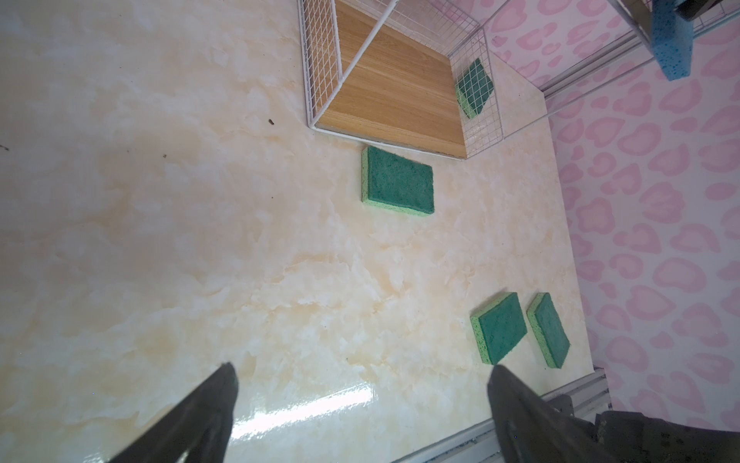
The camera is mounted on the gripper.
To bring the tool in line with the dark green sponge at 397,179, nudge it right.
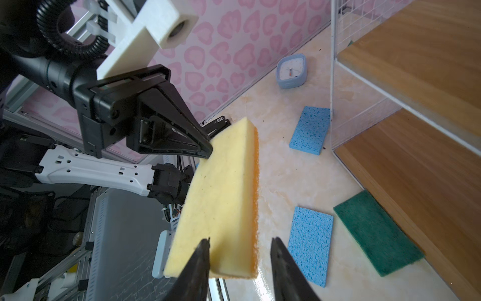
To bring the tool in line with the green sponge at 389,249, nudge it right.
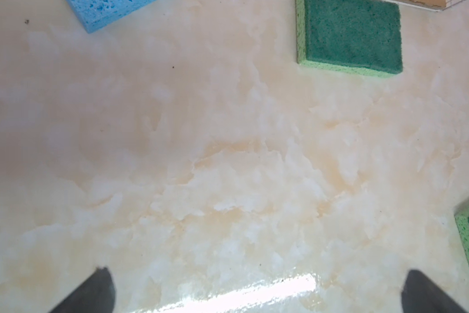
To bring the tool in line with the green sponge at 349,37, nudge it right.
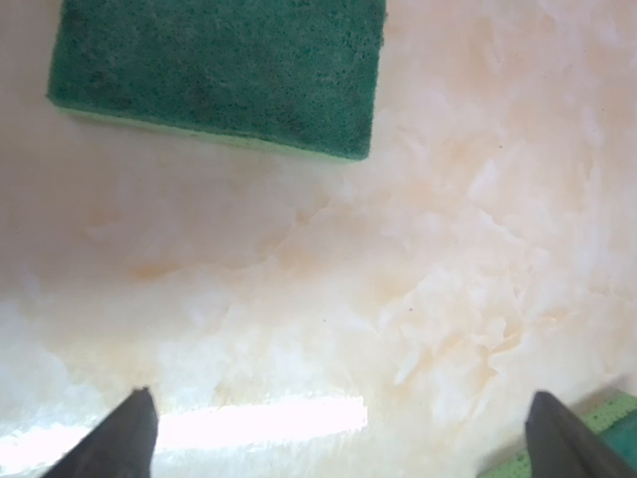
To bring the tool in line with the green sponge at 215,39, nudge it left.
